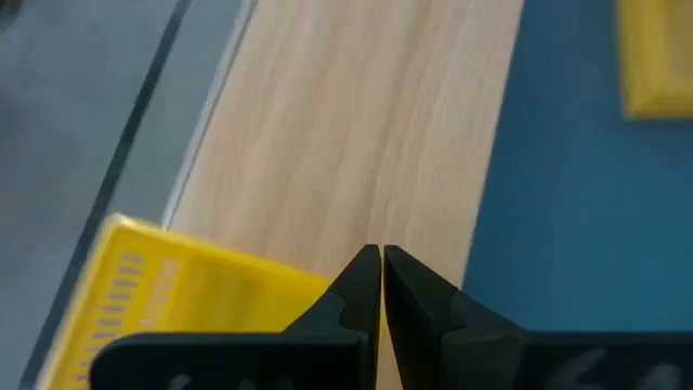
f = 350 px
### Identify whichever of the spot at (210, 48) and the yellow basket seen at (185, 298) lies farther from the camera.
The spot at (210, 48)

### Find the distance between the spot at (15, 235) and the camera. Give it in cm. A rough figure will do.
142 cm

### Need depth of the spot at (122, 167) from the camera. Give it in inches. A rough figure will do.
55 in

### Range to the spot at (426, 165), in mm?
224 mm

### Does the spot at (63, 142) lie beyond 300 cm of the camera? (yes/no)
No

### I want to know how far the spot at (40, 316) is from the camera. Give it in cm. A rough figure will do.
129 cm

